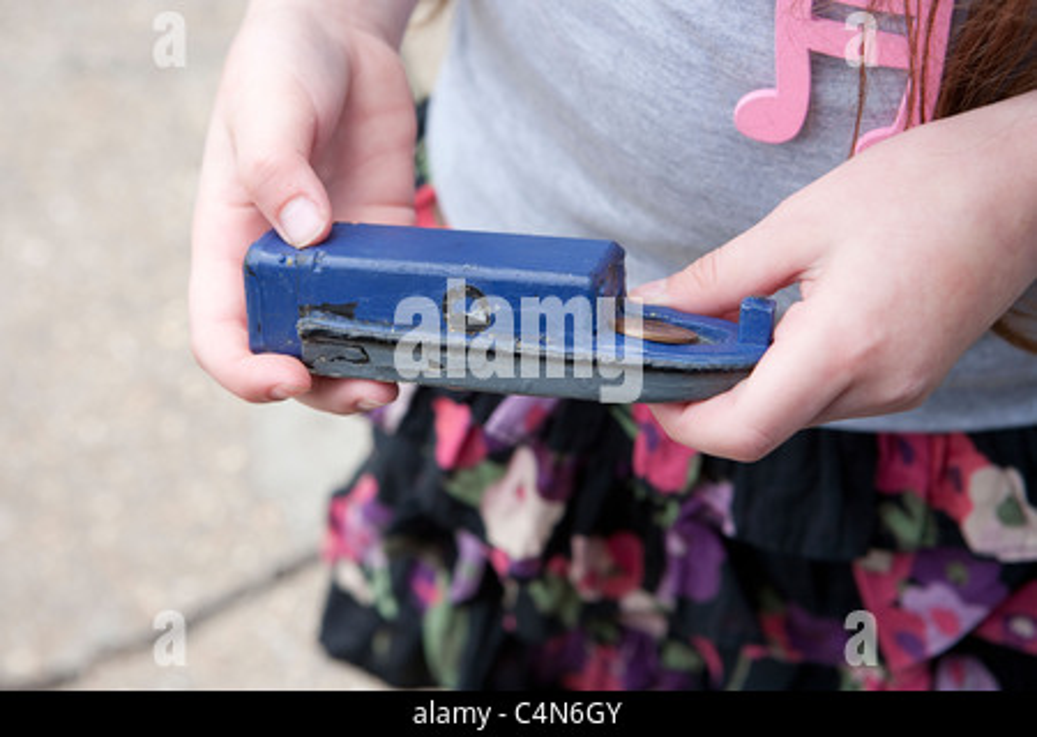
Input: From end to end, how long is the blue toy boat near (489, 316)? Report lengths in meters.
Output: Approximately 0.145 m
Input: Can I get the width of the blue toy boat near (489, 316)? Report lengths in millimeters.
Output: Approximately 44 mm
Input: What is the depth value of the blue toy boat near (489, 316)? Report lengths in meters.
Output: Approximately 0.520 m
